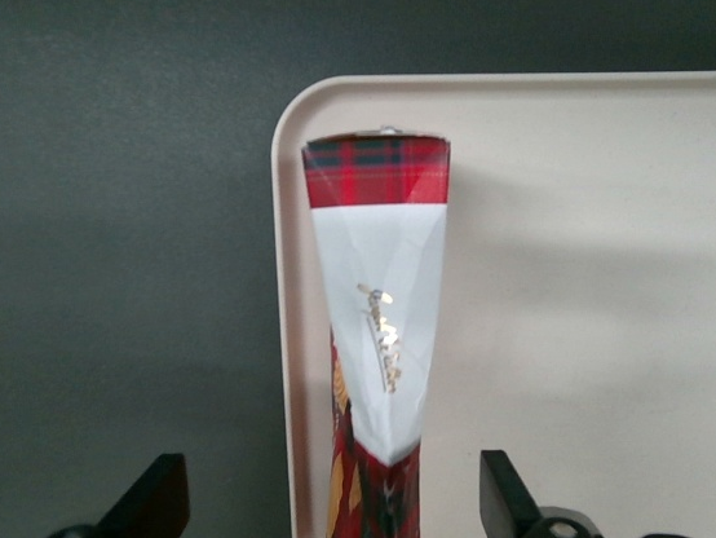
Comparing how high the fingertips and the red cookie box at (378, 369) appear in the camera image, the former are lower.
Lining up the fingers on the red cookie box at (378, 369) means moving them 1.5 cm right and 3.8 cm up.
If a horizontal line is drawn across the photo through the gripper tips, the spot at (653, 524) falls below it.
